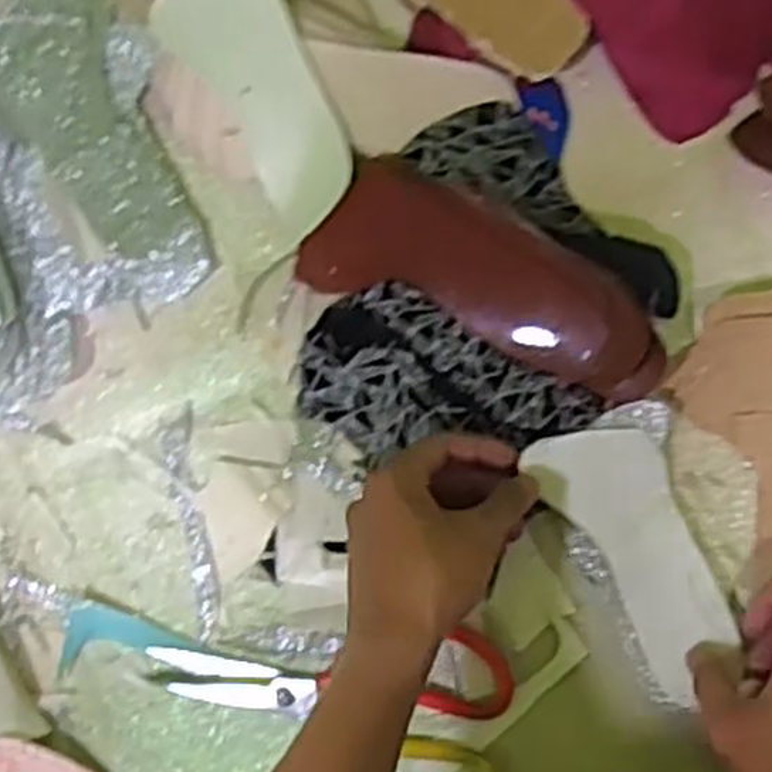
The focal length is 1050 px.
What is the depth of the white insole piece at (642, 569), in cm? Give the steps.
Edges: (541, 440), (695, 706)
Physical size: about 16.9 cm
Size in pixels = sqrt((695 - 541)^2 + (706 - 440)^2) = 307 px
Distance = focal length * physical size / size in pixels = 1050 * 16.9 / 307 = 57.8 cm
